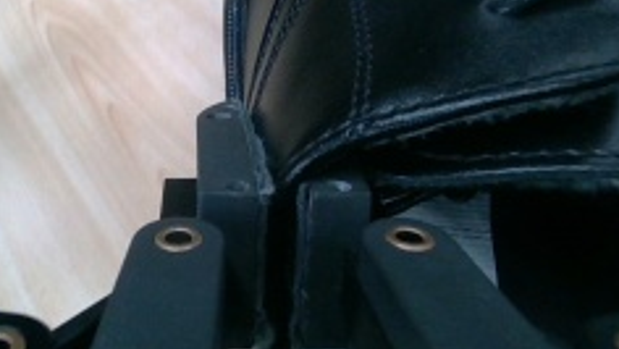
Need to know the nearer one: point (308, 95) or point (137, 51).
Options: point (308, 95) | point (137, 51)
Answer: point (308, 95)
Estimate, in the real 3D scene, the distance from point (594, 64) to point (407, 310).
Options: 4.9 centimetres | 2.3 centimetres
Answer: 4.9 centimetres
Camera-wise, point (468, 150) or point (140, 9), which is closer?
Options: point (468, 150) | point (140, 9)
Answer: point (468, 150)
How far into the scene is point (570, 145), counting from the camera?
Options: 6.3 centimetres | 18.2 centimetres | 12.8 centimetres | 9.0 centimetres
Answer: 9.0 centimetres
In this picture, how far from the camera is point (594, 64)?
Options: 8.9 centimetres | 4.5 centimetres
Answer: 8.9 centimetres
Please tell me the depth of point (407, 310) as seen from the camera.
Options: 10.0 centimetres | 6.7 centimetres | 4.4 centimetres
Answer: 6.7 centimetres
